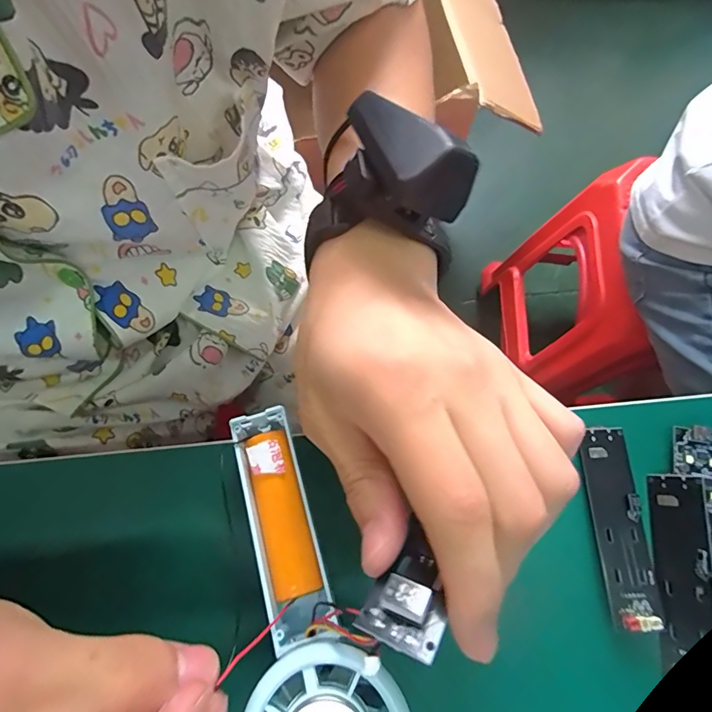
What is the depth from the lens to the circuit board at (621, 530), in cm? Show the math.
Opposite edges: (597, 428), (641, 632)
Real size across the line of sight ~ 10.1 cm
Size in the image = sqrt((641 - 597)**2 + (632 - 428)**2) = 209 px
Focal length ~ 450 px
Depth = focal length * real size / size in the image = 450 * 10.1 / 209 = 21.7 cm
